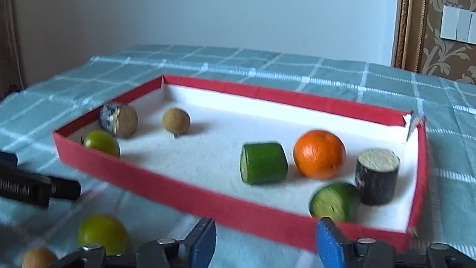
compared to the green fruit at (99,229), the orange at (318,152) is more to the right in this shot.
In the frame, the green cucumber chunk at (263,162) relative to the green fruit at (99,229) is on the right.
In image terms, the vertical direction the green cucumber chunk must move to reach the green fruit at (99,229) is down.
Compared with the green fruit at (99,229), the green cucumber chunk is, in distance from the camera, farther.
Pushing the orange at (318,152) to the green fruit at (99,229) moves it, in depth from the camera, closer
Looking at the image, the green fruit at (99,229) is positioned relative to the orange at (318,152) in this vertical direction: down.
